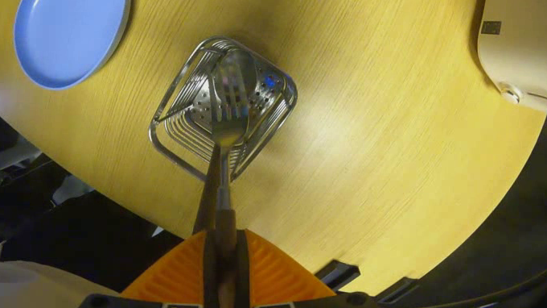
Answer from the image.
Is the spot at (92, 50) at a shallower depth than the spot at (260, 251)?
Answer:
Nope.
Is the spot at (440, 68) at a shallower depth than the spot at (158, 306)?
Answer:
Nope.
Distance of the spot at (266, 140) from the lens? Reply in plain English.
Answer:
That's 26.6 cm.
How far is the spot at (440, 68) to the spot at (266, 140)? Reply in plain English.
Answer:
Approximately 22.6 cm.
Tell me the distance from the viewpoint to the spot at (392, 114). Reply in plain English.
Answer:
Depth: 26.6 cm.
